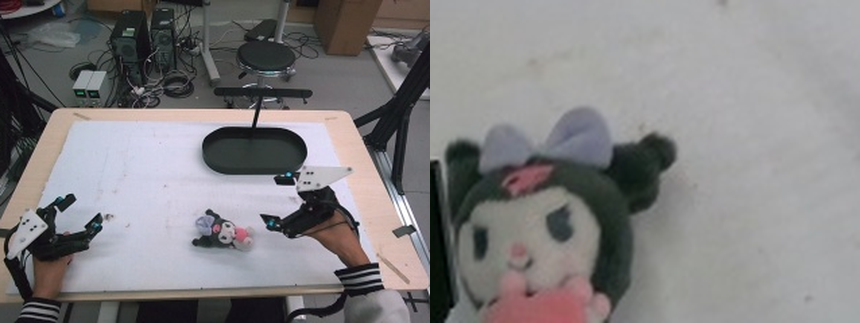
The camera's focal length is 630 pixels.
What's the depth to point [783, 254] in mm? Number only.
Answer: 264
distance camera point [774, 179]
Give it in mm. Number only.
Answer: 292
Depth difference? point [759, 47] vs. point [736, 237]. Give it in mm. Number only.
Answer: 85
Do you think point [774, 254] or point [434, 129] is closer to the camera?
Answer: point [774, 254]
